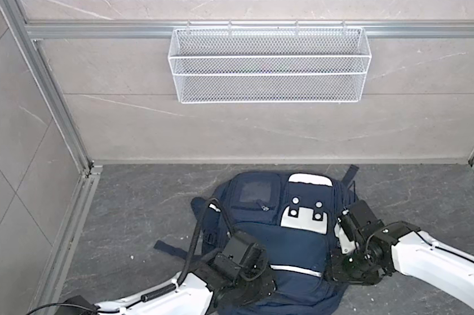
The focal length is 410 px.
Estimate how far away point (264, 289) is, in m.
0.79
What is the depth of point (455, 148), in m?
1.25
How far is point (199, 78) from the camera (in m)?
1.01
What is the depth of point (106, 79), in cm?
105.6
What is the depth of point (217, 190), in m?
1.12
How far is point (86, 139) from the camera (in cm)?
121.4
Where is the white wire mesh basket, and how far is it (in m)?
(314, 70), 0.897 m
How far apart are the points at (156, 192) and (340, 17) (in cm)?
66.2
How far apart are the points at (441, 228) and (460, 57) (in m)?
0.43
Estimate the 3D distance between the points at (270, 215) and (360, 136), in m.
0.40
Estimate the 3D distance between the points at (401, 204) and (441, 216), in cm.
10.8
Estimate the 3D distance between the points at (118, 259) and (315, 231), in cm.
49.2
